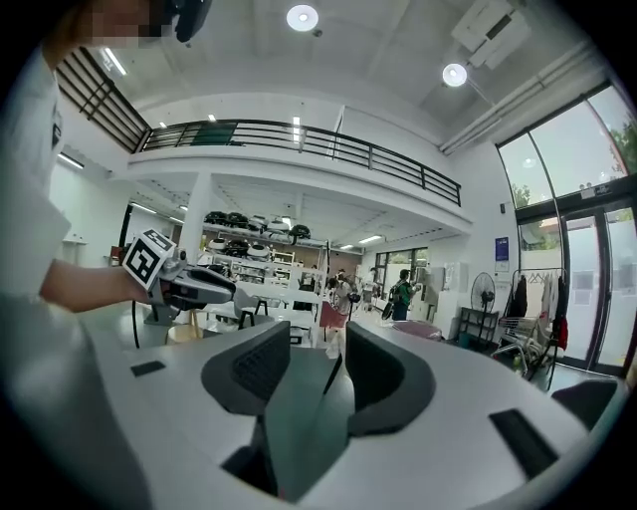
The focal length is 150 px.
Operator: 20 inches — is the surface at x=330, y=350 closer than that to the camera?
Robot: nope
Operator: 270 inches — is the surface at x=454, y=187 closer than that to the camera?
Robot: yep
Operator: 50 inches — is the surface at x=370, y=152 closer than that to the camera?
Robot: nope
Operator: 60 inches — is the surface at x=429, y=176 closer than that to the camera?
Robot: nope
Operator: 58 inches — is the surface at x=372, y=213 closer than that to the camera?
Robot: nope
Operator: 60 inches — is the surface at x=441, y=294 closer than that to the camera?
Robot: nope
